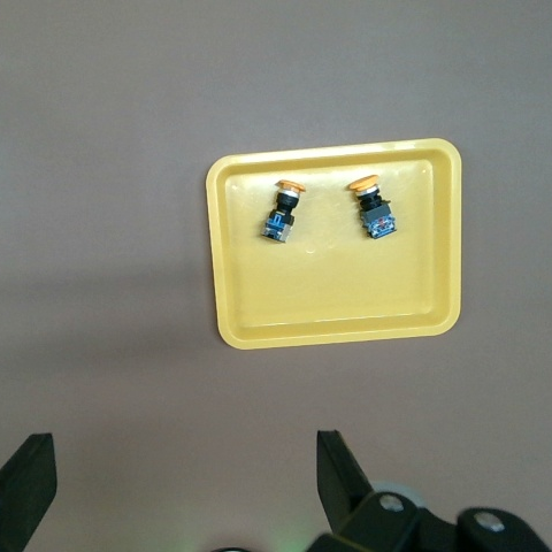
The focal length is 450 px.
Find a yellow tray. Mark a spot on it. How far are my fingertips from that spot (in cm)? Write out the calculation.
Where the fingertips would meet: pixel (186, 439), depth ≈ 16.4 cm
Yellow tray: pixel (334, 284), depth ≈ 62.7 cm
Ahead = object depth − fingertip depth = 62.7 − 16.4 = 46.3 cm
Right of the fingertips ≈ 17.8 cm
Down from the fingertips ≈ -5.0 cm
Straight-line distance = √(ahead² + right² + down²) = √(46.3² + 17.8² + (-5.0)²) = 49.9 cm
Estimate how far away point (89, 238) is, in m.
0.624
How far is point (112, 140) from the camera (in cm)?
60.0
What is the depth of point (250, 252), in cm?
62.2
